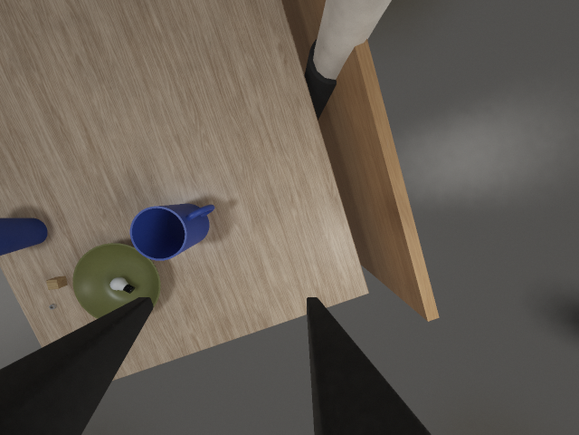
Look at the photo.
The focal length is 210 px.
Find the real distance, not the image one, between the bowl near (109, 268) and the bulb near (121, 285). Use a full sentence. The 3D distance between the bowl near (109, 268) and the bulb near (121, 285) comes to 4.7 cm.
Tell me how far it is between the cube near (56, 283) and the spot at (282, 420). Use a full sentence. Measured in 3D, the distance from the cube near (56, 283) to the spot at (282, 420) is 141.3 cm.
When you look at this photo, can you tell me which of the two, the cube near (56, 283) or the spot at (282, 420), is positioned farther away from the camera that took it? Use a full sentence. Out of the cube near (56, 283) and the spot at (282, 420), the one further from the camera is the spot at (282, 420).
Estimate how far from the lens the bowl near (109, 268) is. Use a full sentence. The bowl near (109, 268) is at a depth of 41.8 cm.
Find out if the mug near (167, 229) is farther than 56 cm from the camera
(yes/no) no
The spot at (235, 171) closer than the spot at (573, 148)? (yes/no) yes
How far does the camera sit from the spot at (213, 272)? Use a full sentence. The distance from the camera to the spot at (213, 272) is 43.4 cm.
